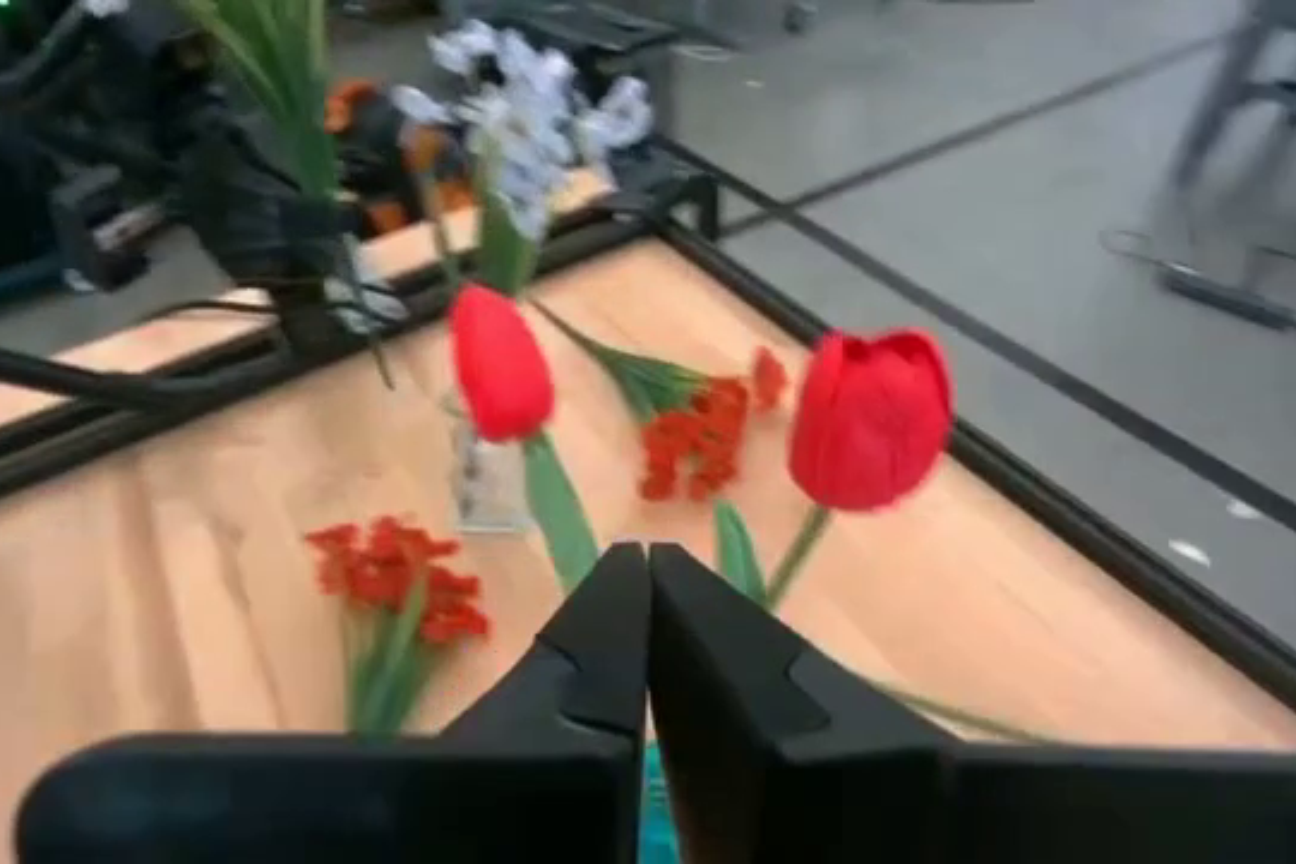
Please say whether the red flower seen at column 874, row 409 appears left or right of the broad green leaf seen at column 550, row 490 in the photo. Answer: Right.
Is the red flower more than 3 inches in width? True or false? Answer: False.
